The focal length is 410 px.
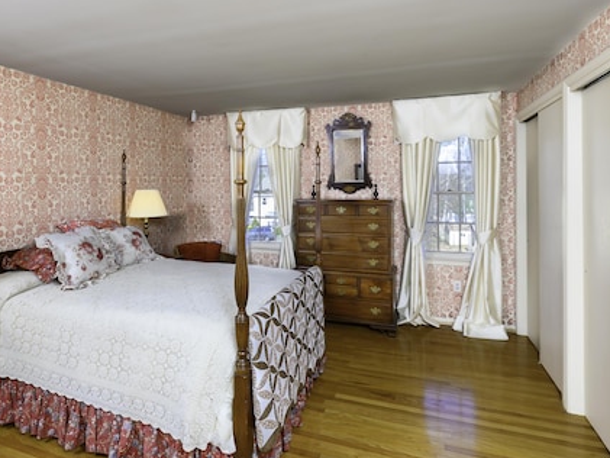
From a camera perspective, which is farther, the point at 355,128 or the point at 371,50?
the point at 355,128

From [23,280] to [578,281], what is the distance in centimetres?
365

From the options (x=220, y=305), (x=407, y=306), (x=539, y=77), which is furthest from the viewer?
(x=407, y=306)

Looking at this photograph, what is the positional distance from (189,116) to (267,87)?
71.3 inches

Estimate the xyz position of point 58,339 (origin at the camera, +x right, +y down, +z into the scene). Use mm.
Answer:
(-1438, 644, 2281)

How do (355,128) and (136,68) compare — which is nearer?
(136,68)

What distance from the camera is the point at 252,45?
2663 mm

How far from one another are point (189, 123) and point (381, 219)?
2811 millimetres

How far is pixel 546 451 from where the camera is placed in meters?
2.40

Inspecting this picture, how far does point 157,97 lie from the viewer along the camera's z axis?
159 inches

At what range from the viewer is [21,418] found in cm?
241

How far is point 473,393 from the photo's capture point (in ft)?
10.0

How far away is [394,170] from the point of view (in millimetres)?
4617

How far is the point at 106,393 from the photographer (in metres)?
2.17

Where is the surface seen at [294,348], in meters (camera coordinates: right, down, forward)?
(-0.07, 0.75, 2.58)

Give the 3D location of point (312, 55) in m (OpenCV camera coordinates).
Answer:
(0.04, -1.23, 2.90)

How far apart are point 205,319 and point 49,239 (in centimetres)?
157

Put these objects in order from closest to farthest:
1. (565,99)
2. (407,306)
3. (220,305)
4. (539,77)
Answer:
1. (220,305)
2. (565,99)
3. (539,77)
4. (407,306)

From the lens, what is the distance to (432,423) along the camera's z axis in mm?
2643

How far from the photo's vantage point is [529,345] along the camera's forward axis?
13.2ft

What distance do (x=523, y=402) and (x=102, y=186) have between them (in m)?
3.95

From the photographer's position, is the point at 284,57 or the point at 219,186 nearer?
the point at 284,57

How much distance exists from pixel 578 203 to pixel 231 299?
230 cm
